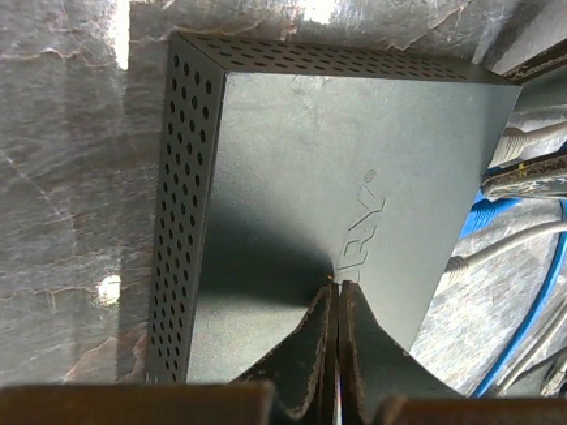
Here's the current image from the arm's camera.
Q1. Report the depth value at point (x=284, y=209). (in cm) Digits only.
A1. 12.0

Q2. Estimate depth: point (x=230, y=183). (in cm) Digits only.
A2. 10.7

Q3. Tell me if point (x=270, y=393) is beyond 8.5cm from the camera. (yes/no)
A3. no

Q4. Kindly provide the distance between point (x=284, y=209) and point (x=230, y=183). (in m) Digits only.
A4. 0.018

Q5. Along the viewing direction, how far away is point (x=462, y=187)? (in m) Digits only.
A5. 0.158

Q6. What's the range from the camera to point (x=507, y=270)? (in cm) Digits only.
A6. 28.4

